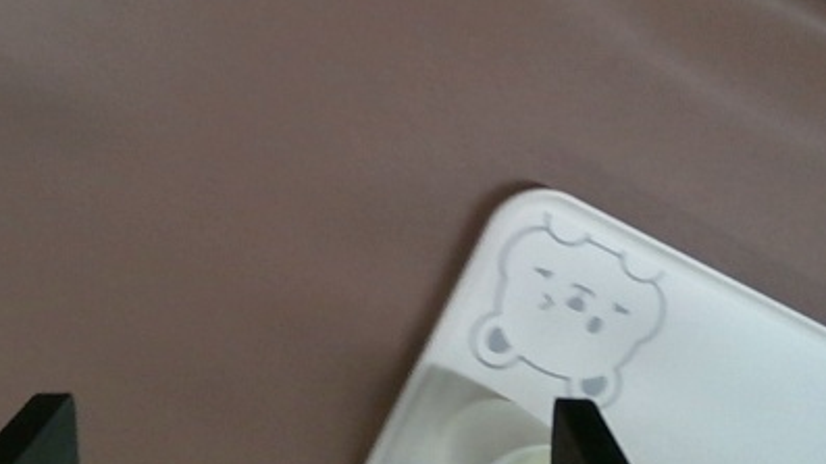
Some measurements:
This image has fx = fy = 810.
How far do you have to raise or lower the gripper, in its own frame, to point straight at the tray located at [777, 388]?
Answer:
11.1 cm down
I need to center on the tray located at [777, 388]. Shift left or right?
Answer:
Right
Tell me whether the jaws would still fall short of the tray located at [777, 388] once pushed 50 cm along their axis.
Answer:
No
